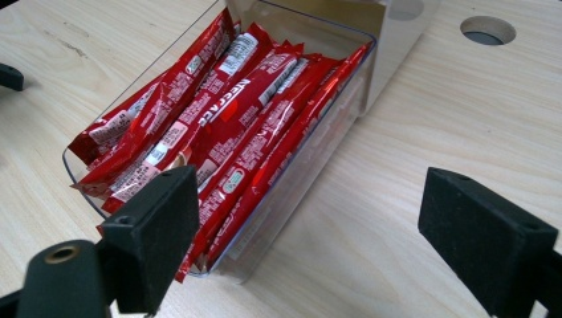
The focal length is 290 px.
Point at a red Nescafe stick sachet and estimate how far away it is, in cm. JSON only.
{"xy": [170, 98], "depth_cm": 17.5}
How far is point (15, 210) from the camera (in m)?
0.222
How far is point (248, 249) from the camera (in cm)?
15.8
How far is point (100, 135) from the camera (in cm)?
16.9
